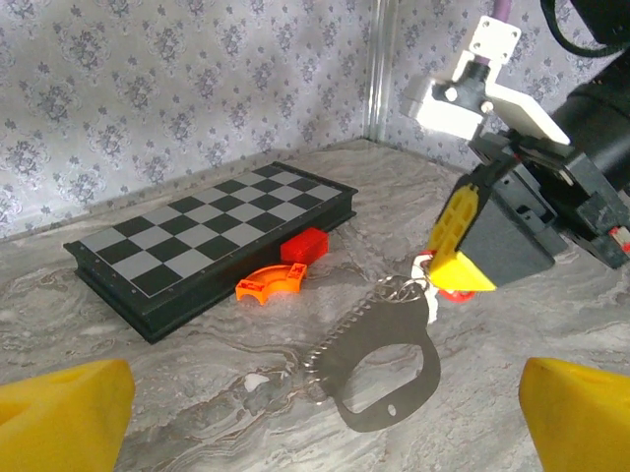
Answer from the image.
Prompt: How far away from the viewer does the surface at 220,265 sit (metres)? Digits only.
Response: 0.425

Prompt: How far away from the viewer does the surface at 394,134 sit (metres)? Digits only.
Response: 0.963

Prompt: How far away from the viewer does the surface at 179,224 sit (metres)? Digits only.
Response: 0.499

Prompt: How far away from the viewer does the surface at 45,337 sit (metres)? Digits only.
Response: 0.386

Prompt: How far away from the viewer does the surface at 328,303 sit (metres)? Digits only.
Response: 0.438

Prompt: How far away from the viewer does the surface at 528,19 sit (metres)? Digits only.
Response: 0.664

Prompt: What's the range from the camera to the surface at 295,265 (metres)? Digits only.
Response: 0.470

